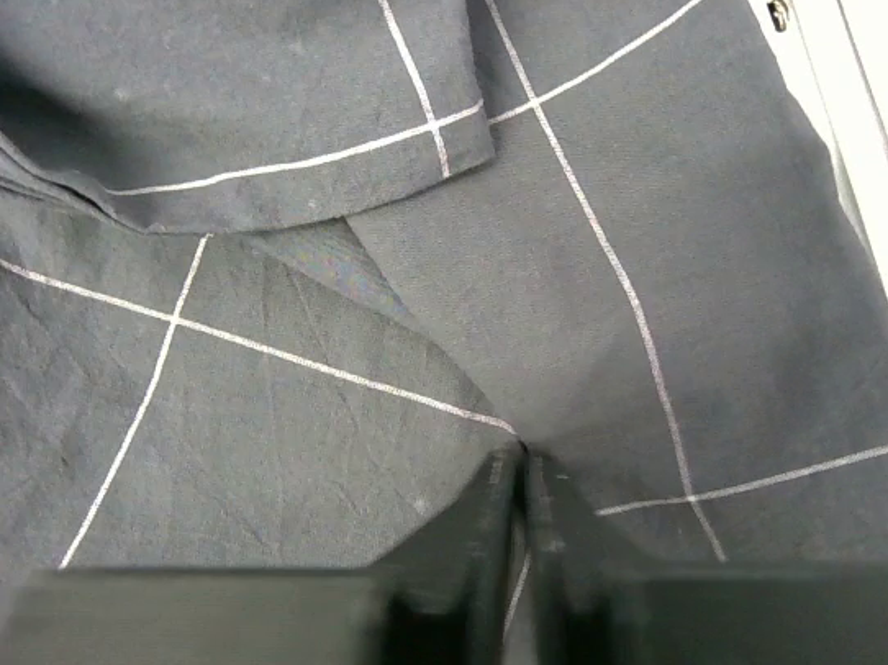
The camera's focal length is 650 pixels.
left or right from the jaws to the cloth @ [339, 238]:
Left.
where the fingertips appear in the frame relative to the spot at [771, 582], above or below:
Above.
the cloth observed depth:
5.5 in.
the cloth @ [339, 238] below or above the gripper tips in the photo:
Above.
